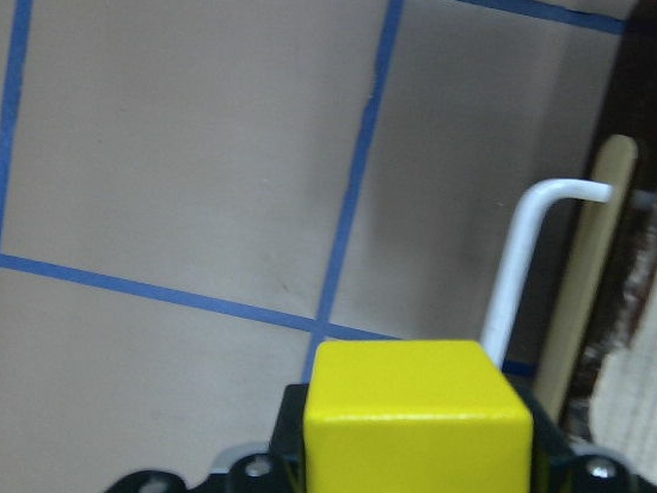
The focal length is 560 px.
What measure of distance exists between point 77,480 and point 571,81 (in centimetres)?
46.4

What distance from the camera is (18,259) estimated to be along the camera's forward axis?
410mm

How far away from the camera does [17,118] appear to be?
1.277 feet

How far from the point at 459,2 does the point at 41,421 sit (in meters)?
0.42

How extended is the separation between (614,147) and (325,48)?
0.685 ft

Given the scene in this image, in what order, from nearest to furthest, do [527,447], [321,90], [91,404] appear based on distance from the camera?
[527,447], [321,90], [91,404]

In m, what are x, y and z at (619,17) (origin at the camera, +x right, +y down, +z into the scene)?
(0.192, -0.152, 0.355)

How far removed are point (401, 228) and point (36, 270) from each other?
262 mm

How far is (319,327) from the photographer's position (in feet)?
1.33

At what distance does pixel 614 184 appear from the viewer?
0.21m

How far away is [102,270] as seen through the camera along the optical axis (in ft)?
1.34

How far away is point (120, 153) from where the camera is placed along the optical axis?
1.282 feet

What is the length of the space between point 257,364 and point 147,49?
231 millimetres

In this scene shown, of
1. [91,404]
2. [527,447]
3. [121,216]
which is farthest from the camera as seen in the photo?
[91,404]

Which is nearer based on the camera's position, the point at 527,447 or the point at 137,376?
the point at 527,447

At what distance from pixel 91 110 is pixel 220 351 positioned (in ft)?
0.62

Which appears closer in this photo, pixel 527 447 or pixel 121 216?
pixel 527 447

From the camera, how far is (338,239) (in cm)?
39.2

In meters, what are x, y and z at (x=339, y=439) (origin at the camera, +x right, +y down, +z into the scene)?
(0.003, 0.043, 0.125)

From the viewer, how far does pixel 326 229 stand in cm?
39.2

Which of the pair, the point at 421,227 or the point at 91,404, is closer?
the point at 421,227

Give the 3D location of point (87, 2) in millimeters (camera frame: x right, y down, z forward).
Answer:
(-158, -160, 372)

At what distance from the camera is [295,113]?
0.38 meters
